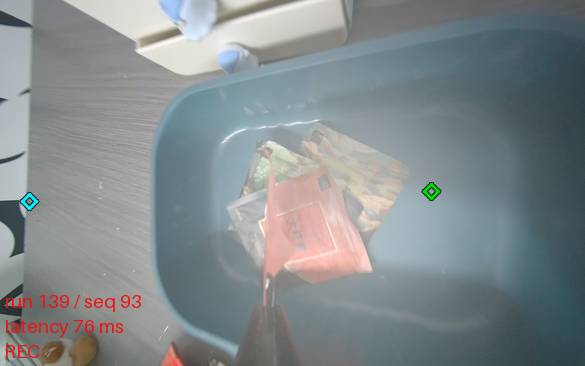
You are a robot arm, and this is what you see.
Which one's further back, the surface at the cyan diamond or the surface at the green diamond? The surface at the cyan diamond
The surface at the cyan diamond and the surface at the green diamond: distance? 64.1 cm
